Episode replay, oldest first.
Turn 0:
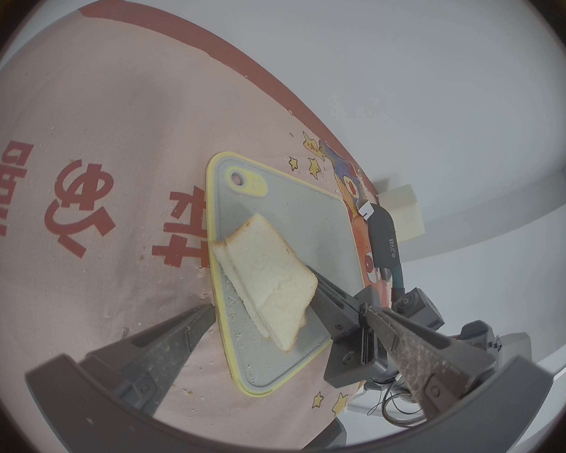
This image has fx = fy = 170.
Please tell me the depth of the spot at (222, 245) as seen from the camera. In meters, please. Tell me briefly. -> Roughly 0.097 meters from the viewpoint.
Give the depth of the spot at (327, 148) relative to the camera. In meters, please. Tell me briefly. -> 0.349 meters, roughly.
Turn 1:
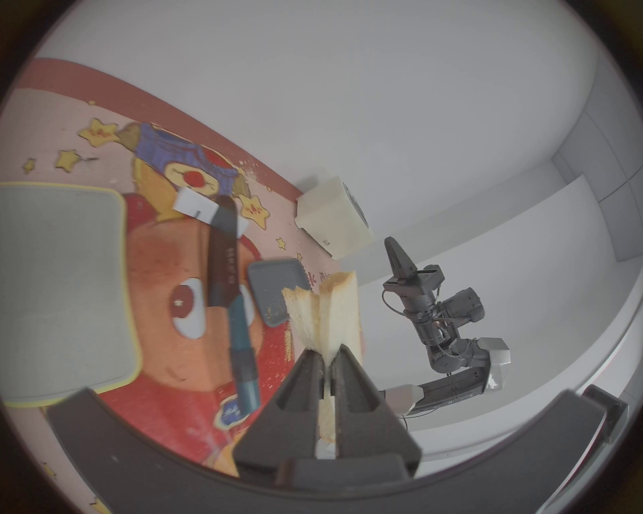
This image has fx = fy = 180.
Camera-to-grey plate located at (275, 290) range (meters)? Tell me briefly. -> Around 0.303 meters.
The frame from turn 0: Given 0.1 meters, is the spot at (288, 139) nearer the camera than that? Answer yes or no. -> No
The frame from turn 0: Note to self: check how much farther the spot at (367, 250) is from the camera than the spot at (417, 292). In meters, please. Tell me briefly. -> Estimated 0.222 meters.
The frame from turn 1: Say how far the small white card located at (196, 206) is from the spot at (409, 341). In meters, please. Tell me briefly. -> Roughly 1.304 meters.
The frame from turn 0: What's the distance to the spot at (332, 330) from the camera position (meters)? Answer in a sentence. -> The depth is 0.131 meters.
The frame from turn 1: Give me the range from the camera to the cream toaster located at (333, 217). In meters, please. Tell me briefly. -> Depth: 0.465 meters.
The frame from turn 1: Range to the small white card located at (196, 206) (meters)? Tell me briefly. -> Roughly 0.200 meters from the viewpoint.
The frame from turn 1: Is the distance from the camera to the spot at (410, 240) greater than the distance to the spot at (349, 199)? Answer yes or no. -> Yes
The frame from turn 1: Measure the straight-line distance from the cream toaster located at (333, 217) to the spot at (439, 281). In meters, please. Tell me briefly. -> Around 0.300 meters.
